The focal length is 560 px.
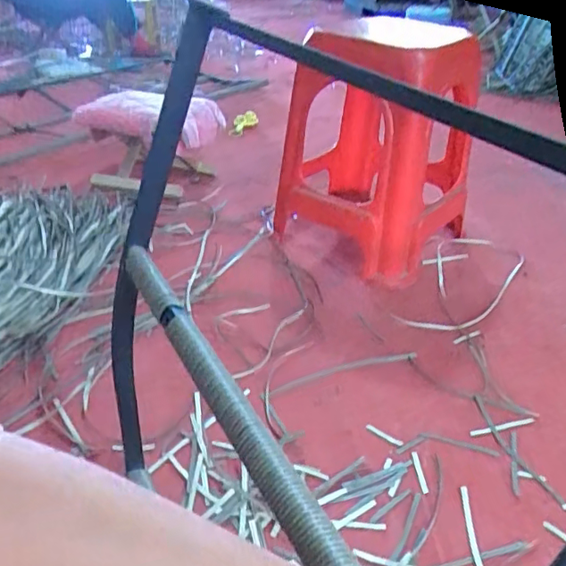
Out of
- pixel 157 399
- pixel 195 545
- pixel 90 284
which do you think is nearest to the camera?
pixel 195 545

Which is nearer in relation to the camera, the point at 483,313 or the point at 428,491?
the point at 428,491

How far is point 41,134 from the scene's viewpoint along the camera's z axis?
1832 millimetres

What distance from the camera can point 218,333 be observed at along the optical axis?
1.095 metres

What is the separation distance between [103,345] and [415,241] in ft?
2.289

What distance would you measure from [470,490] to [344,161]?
990mm

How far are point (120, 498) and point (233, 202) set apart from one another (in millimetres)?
1352

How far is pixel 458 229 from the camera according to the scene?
143.2 cm

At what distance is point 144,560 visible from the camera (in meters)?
0.205

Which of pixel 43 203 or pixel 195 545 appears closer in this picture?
pixel 195 545

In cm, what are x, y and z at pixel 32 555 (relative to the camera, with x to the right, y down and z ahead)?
(-8.4, 9.1, 18.8)

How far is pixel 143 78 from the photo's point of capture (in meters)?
2.450

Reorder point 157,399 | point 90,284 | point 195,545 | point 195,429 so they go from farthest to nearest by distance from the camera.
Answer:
point 90,284
point 157,399
point 195,429
point 195,545

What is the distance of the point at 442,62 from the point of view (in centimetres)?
111.9

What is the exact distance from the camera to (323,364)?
3.464 ft

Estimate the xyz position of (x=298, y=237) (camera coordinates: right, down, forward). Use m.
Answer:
(0.037, -0.108, 1.351)

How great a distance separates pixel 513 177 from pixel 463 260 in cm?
42.2

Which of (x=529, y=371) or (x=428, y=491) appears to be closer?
(x=428, y=491)

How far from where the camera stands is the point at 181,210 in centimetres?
147.2

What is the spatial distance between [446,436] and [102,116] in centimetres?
118.3

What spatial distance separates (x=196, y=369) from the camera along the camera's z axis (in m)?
0.479

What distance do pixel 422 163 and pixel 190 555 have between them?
1.098 m

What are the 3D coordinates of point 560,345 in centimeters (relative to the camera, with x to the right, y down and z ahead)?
(54.0, 12.3, 109.9)
